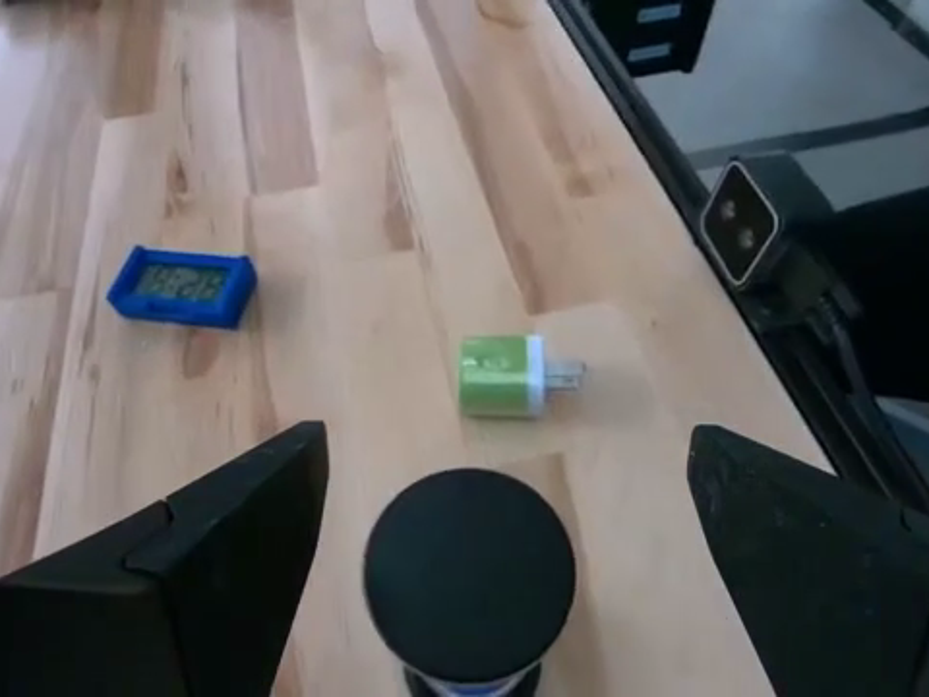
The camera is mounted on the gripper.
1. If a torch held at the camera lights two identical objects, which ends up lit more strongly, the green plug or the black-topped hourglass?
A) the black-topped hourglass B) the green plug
A
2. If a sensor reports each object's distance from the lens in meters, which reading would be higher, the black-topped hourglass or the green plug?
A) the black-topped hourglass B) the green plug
B
